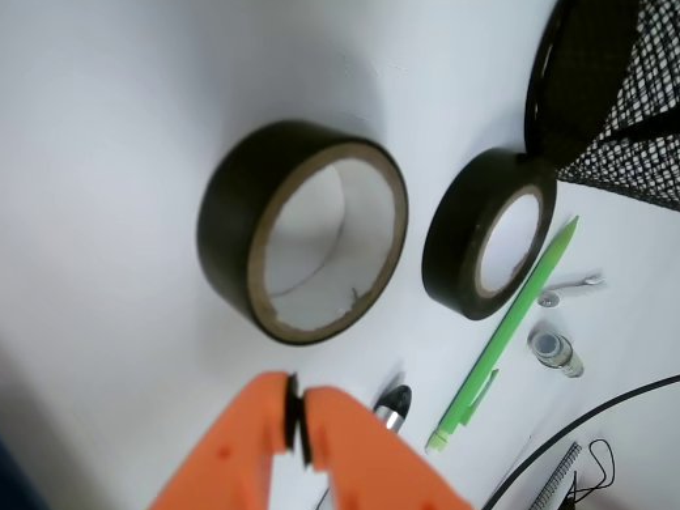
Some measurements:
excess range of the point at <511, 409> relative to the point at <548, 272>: 9 cm
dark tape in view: yes
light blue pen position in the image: not in the image
